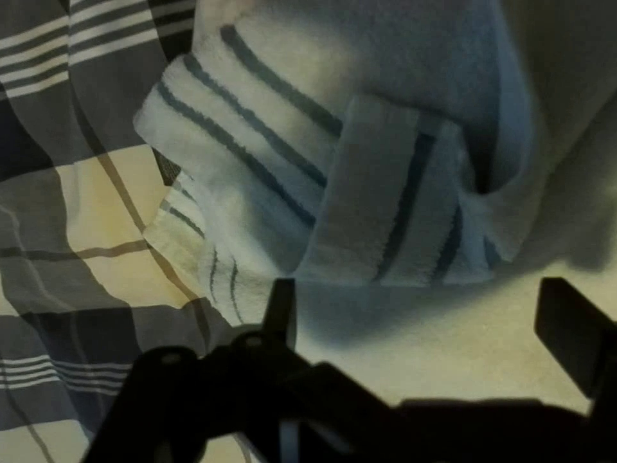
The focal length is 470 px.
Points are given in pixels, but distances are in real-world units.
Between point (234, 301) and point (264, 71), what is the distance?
0.130 meters

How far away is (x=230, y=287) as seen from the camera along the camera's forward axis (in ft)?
0.902

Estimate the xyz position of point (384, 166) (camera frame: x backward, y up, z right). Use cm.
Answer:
(-20.0, 2.8, 3.3)

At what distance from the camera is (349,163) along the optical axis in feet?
0.672

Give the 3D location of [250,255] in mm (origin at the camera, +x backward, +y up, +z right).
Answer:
(-262, -13, -32)

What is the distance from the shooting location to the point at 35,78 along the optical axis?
350 millimetres

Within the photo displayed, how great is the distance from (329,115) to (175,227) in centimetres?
20.3

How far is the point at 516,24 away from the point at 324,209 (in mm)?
104

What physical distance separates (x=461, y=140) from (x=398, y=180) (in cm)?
3.0

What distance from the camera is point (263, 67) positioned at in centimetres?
21.7

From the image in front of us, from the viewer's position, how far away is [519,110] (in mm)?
163

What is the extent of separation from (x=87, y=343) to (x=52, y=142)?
0.230m

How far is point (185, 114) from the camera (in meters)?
0.260

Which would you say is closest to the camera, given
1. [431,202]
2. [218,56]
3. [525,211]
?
[525,211]

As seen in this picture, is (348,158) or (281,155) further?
(281,155)

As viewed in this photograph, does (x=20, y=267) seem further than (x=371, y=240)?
Yes

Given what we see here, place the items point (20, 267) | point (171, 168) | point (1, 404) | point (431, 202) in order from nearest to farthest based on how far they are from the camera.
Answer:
point (431, 202), point (171, 168), point (20, 267), point (1, 404)

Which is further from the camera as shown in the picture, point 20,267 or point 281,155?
point 20,267

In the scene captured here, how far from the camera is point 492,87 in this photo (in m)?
0.173

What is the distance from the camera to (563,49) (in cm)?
15.9

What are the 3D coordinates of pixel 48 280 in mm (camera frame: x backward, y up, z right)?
(-464, -47, -248)

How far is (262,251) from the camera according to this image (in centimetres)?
25.6

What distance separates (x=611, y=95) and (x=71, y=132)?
347mm
